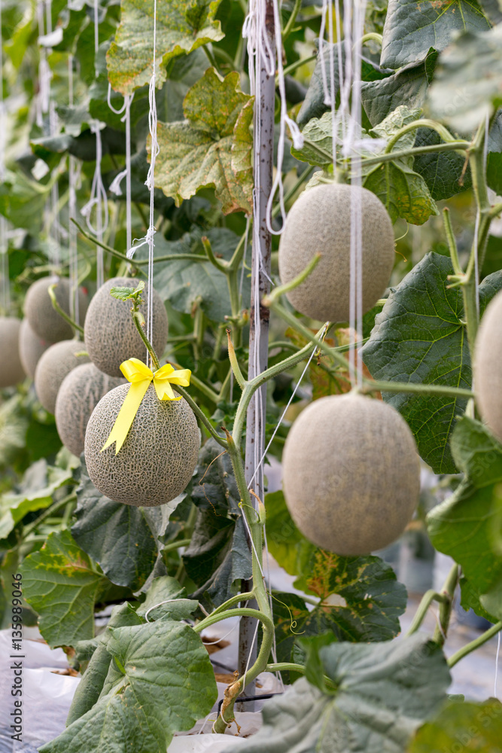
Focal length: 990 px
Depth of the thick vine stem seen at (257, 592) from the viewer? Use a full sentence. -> The thick vine stem seen at (257, 592) sits 112.0 cm from the camera.
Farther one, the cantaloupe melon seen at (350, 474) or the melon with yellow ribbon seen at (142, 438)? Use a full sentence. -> Of the cantaloupe melon seen at (350, 474) and the melon with yellow ribbon seen at (142, 438), the more remote from the camera is the melon with yellow ribbon.
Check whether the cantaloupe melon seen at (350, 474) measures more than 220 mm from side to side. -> no
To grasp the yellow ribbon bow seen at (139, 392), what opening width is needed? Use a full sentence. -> In reality, the yellow ribbon bow seen at (139, 392) is 7.6 cm wide.
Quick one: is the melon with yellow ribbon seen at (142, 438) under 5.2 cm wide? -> no
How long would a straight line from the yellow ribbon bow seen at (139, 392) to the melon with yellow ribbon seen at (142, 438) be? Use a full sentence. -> The melon with yellow ribbon seen at (142, 438) lies at a distance from the yellow ribbon bow seen at (139, 392) of about 5.6 cm.
